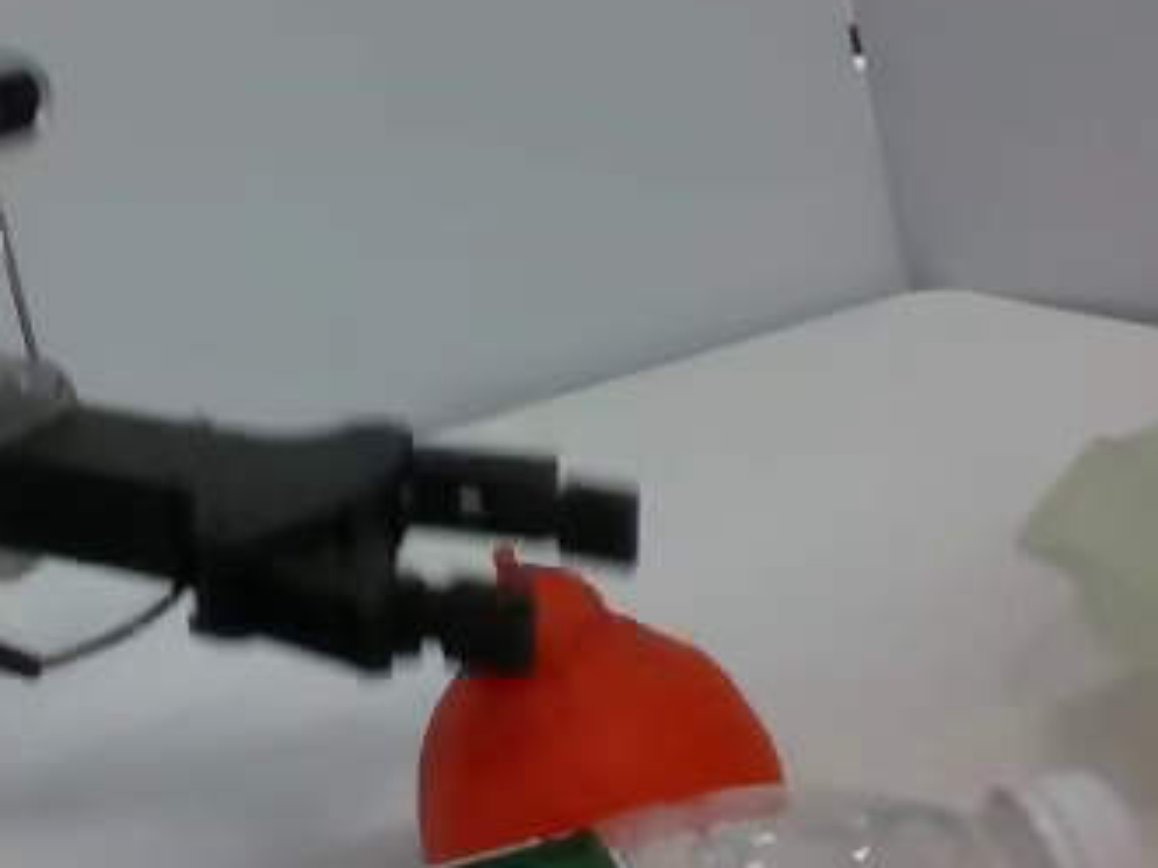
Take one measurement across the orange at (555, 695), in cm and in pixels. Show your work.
Actual size ≈ 6.7 cm
Opposite edges: (434, 709), (729, 676)
Size in the image = √((729 − 434)² + (709 − 676)²) = 297 px
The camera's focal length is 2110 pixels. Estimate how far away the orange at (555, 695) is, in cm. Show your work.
Depth = focal length × actual size ÷ size in the image = 2110 × 6.7 ÷ 297 = 47.6 cm
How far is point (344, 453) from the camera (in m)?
0.49
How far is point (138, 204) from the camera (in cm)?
89.0
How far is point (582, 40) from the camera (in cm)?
93.8
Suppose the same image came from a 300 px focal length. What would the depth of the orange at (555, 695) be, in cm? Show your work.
Depth = focal length × actual size ÷ size in the image = 300 × 6.7 ÷ 297 = 6.8 cm
